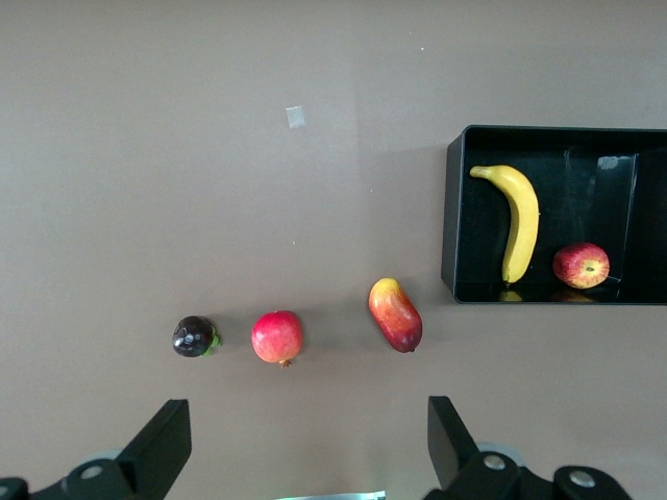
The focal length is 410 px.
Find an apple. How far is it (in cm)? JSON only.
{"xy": [579, 263], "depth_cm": 59.1}
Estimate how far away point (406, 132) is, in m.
0.618
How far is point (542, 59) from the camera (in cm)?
60.7
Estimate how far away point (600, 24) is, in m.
0.600
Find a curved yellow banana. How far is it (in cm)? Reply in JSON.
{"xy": [505, 177], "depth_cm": 59.5}
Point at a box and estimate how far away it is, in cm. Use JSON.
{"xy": [598, 179], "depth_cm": 63.3}
